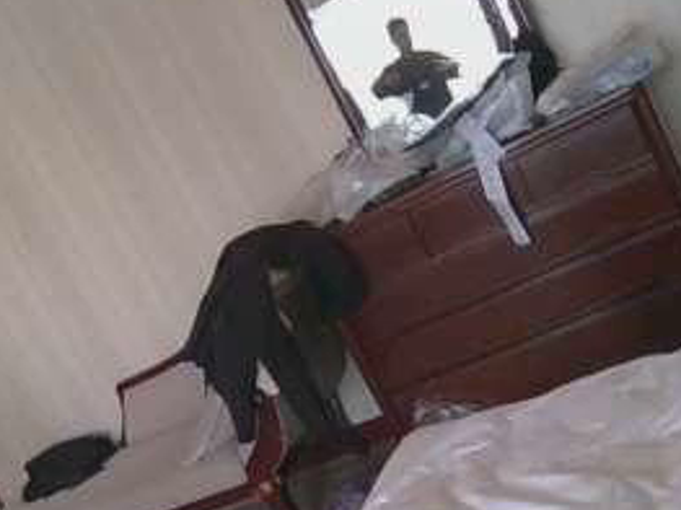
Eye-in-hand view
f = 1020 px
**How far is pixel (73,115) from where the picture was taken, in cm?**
The camera is 399.2 cm from pixel (73,115).

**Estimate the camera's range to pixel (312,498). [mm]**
Estimated at 3651 mm.

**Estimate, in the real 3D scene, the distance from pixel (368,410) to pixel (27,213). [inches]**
Roughly 66.2 in in a straight line.

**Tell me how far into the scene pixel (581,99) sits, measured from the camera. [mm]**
3040 mm, roughly.

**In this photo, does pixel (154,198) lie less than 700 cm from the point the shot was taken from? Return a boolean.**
true

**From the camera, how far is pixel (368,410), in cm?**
Pixel (368,410) sits about 358.2 cm away.

